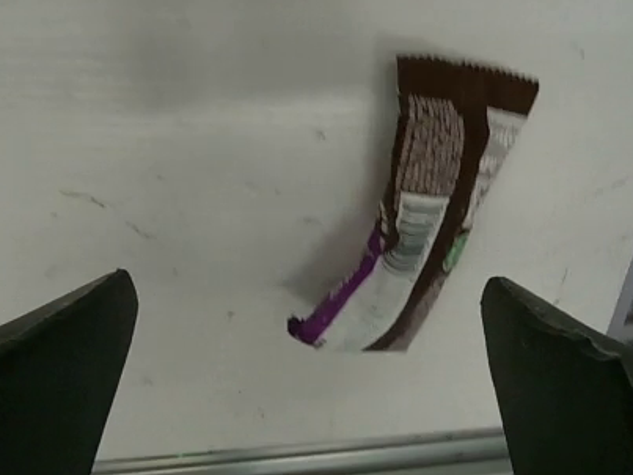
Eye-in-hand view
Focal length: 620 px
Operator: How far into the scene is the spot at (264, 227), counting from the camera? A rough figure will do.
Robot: 24 cm
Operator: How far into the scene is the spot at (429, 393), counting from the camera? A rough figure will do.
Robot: 30 cm
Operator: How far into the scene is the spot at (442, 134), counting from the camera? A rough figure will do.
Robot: 20 cm
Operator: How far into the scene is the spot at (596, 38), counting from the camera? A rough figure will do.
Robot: 22 cm
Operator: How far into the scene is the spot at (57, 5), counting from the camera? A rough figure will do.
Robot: 19 cm
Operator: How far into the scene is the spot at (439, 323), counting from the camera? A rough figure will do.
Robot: 28 cm
